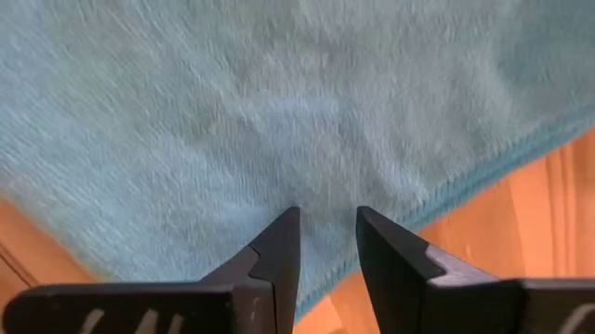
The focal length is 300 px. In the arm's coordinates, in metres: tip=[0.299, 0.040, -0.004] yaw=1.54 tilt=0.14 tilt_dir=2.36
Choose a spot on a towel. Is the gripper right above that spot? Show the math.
Towel: at (203, 112)
Where the gripper would land: (328, 214)
Error right in the image ≈ -0.042 m
Error up in the image ≈ 0.038 m
Image right, in the arm's axes = (cos(yaw), sin(yaw)) = (cos(1.54), sin(1.54)) = (0.031, 1.000)
Image up, in the arm's axes = (-sin(yaw), cos(yaw)) = (-1.000, 0.031)
Move = error right × image right + error up × image up = -0.042 × (0.031, 1.000) + 0.038 × (-1.000, 0.031) = (-0.039, -0.041) m
New position = tip + move = (0.299, 0.040) + (-0.039, -0.041) = (0.260, -0.001) m
Distance to move = √((-0.039)² + (-0.041)²) = 0.057 m
Lined up (within 0.02 m)? 0.057 ≥ 0.02, so no
